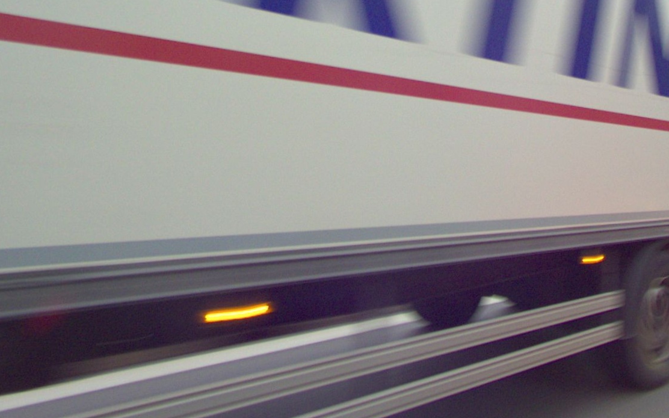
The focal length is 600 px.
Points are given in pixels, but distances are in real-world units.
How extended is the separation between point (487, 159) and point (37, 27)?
1.95m

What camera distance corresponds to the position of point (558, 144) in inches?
125

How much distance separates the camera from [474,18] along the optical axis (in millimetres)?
2739

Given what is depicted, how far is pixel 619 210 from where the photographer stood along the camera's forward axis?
347 cm

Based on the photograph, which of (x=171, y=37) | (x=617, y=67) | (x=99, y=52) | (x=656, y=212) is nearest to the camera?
(x=99, y=52)

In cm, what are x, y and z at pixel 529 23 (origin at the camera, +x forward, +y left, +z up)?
(294, -101, 92)

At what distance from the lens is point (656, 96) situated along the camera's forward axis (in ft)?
12.3

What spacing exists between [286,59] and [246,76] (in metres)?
0.19

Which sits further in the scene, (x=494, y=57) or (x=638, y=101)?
(x=638, y=101)

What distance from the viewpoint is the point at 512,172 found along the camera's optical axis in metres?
2.96

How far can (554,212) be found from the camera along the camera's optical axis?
3017 mm

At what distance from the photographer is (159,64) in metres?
1.91

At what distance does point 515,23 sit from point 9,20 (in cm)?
219

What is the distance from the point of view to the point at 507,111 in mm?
2909

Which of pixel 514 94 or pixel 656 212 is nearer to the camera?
pixel 514 94

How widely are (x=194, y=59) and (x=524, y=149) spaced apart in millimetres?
1763

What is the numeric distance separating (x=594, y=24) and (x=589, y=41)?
11 cm

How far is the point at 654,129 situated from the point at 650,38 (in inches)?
22.8

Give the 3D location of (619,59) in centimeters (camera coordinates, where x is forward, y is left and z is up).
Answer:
(347, -176, 88)

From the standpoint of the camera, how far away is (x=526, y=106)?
9.82 ft

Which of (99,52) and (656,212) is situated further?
(656,212)

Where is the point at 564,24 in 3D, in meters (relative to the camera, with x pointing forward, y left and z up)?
(3.13, -1.28, 0.98)

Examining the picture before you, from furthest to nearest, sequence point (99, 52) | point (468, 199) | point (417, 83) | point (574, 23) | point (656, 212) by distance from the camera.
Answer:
point (656, 212), point (574, 23), point (468, 199), point (417, 83), point (99, 52)
